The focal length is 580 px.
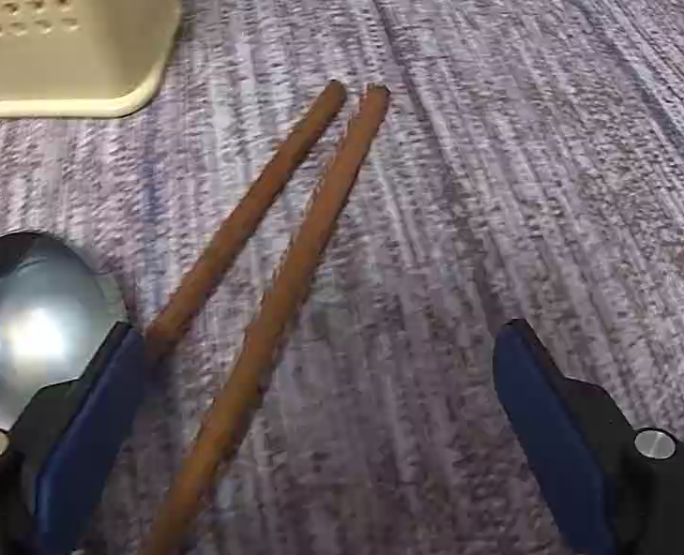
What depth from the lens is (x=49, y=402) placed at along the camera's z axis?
3.40 inches

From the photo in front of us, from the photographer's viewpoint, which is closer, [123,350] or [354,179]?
[123,350]

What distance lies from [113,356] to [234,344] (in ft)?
0.122

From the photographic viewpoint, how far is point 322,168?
0.159 meters

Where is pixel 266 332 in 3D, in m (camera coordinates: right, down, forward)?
(-0.018, 0.013, 0.137)

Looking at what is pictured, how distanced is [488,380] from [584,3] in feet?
0.524

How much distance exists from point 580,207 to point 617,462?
9.5cm

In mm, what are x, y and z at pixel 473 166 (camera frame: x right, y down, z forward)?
(38, -31, 159)

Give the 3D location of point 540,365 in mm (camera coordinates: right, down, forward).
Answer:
(35, 16, 98)

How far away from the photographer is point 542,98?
0.565 ft

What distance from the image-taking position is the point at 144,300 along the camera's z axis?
0.459 ft

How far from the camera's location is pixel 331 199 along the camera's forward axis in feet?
0.503

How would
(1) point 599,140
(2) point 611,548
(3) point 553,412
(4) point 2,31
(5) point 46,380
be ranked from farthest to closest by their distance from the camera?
1. (1) point 599,140
2. (4) point 2,31
3. (5) point 46,380
4. (3) point 553,412
5. (2) point 611,548

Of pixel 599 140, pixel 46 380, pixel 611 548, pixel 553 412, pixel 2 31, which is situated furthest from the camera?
pixel 599 140

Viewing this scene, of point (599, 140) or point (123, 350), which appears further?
point (599, 140)

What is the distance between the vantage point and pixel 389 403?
13.0 cm

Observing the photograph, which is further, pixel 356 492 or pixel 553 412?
pixel 356 492

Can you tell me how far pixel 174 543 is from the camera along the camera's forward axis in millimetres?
114

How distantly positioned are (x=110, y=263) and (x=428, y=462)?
9.4cm

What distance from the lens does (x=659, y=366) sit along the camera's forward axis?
132mm

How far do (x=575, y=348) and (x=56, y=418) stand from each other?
0.115 meters

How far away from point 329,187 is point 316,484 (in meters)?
0.077

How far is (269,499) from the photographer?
0.392 ft
